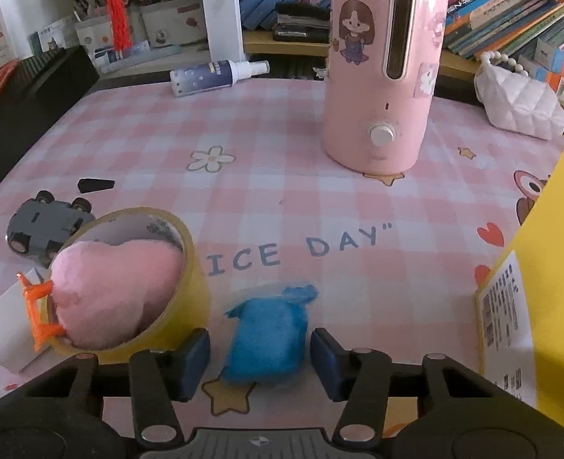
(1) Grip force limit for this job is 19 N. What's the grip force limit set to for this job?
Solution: The grip force limit is 19 N.
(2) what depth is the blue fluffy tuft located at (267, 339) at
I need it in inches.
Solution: 5.7 inches
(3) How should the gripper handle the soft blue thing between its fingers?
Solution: Close gently with low force, since it looks soft and could get squashed.
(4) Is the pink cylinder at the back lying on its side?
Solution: No, it's standing upright.
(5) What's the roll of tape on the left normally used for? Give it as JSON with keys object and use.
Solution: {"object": "roll of tape", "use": "sticking things together or sealing packages"}
